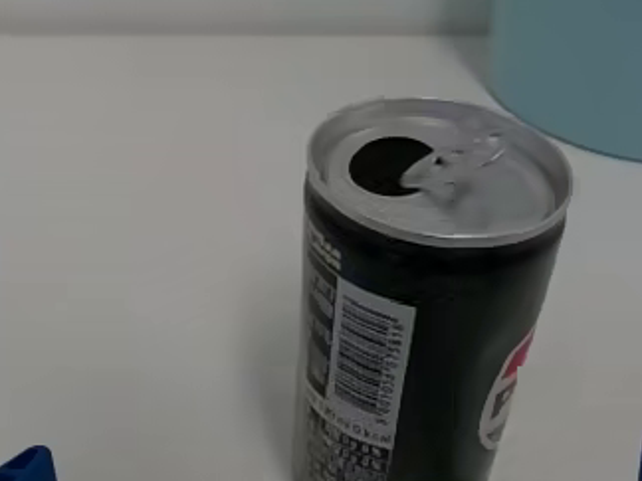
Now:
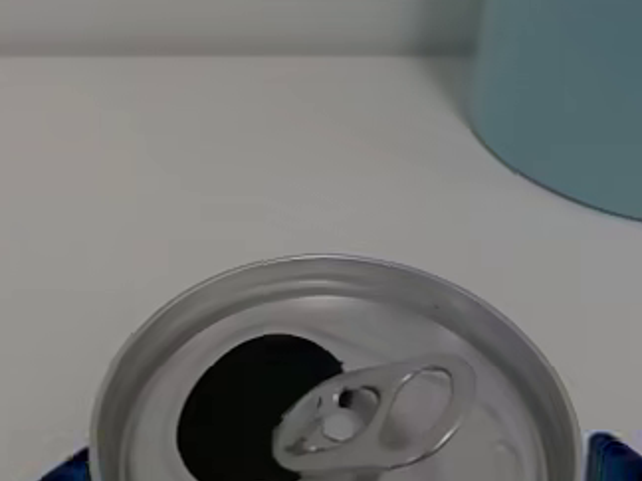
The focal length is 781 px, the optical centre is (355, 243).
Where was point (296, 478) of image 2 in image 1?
[419, 193]
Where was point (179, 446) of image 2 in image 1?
[350, 174]
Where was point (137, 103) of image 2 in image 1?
[211, 72]
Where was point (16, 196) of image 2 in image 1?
[124, 139]
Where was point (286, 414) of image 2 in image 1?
[406, 170]
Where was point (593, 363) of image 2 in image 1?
[591, 256]
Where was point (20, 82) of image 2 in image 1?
[112, 55]
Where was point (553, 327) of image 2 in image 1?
hidden
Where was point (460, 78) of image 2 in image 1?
[478, 53]
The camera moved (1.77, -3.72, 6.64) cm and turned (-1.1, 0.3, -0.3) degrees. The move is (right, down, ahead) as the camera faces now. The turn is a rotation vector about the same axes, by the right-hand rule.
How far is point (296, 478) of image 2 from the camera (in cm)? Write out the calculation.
Same point in image 1: (419, 193)
Lens distortion: small
Corrected for the turn = (419, 193) rotated by (1.1, -0.3, 0.3) degrees = (415, 178)
Shift in y = 178 - 478 = -300 px
Pixels from centre = 178 - 243 = -65 px
Depth = (focal length * move down - pixels from centre * move ahead) / shift = (781 * (-3.72) - (-65) * 6.64) / (-300) = (-2905.32 - (-431.6)) / (-300) = -2473.72 / (-300) = 8.2 cm
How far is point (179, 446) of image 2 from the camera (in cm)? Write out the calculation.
Same point in image 1: (350, 174)
Lens distortion: small
Corrected for the turn = (350, 174) rotated by (1.1, -0.3, 0.3) degrees = (346, 159)
Shift in y = 159 - 446 = -287 px
Pixels from centre = 159 - 243 = -84 px
Depth = (focal length * move down - pixels from centre * move ahead) / shift = (781 * (-3.72) - (-84) * 6.64) / (-287) = (-2905.32 - (-557.76)) / (-287) = -2347.56 / (-287) = 8.2 cm
